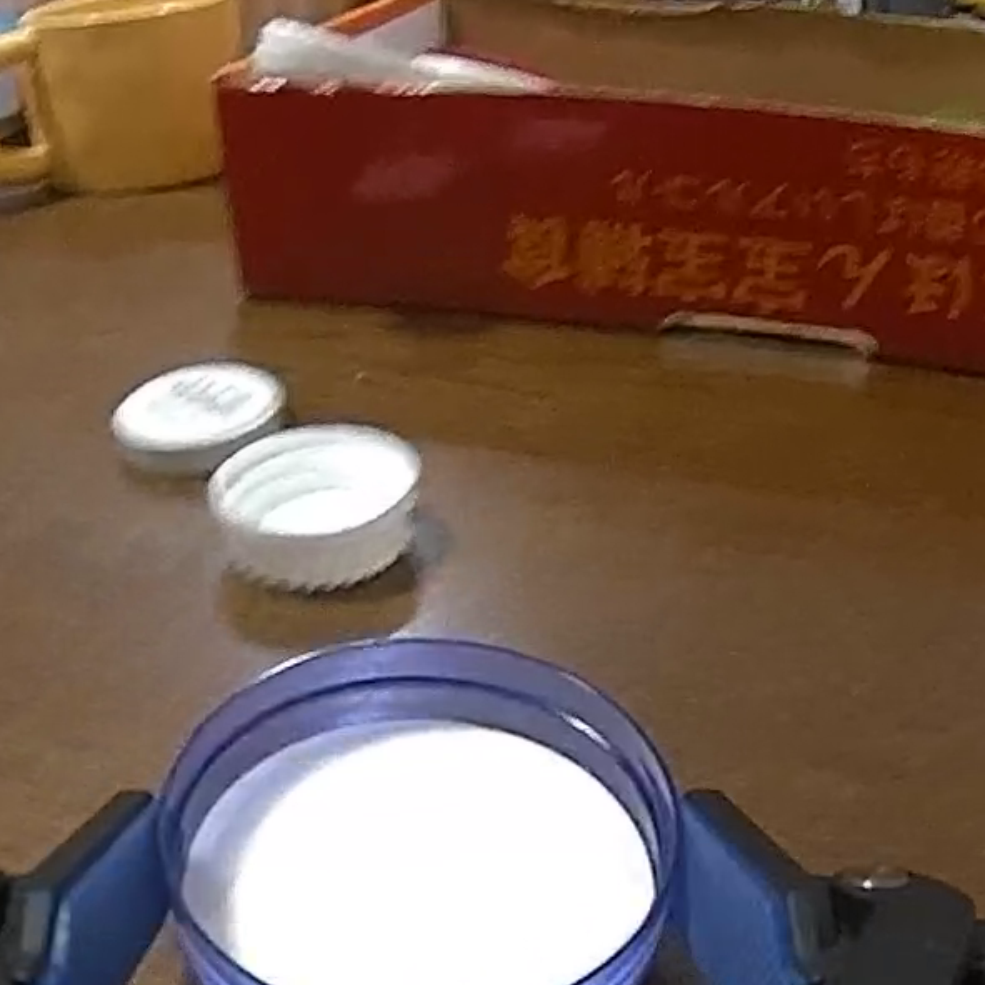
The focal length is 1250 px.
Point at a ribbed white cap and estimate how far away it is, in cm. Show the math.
Location: (312, 504)
Edge pixels: (209, 510), (414, 510)
Apparent size = 414 − 209 = 205 px
True size ≈ 4.1 cm
Depth = focal length × true size ÷ apparent size = 1250 × 4.1 ÷ 205 = 25.0 cm
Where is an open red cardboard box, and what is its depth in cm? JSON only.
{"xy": [750, 255], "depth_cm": 32.5}
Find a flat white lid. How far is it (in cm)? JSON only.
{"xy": [195, 417], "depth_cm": 29.3}
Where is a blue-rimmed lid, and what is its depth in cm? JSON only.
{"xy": [417, 855], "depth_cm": 14.9}
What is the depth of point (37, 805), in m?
0.198
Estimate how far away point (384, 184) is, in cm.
34.5
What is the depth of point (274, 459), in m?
0.262
